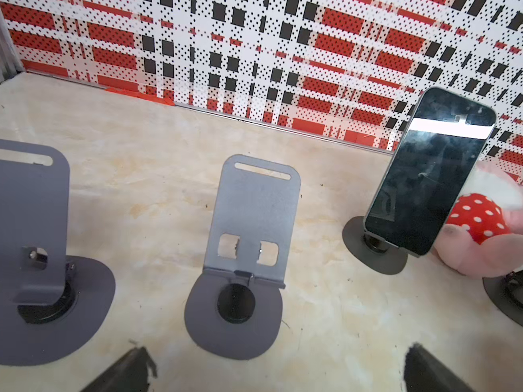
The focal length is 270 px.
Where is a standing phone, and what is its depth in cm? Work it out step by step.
Pixel: (426, 172)
Opposite edges: (394, 154), (461, 186)
Size in the image = sqrt((461 - 394)**2 + (186 - 154)**2) = 74 px
Actual size ~ 7.1 cm
Depth = focal length * actual size / size in the image = 270 * 7.1 / 74 = 25.9 cm
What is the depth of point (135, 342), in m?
0.201
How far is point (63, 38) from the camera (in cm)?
43.6
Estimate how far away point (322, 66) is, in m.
0.488
